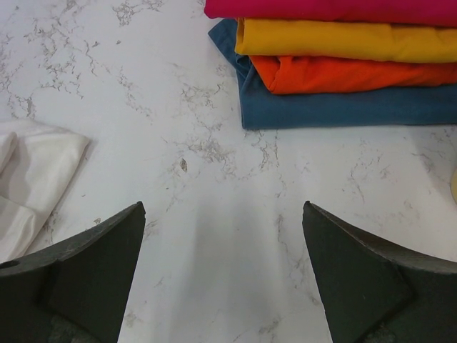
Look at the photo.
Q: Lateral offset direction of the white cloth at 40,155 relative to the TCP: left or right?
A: left
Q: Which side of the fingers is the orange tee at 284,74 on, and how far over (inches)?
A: right: 1.9
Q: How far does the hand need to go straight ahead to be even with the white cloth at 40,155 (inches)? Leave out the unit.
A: 3.4
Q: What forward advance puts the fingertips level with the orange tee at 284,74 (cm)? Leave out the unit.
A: 12.4
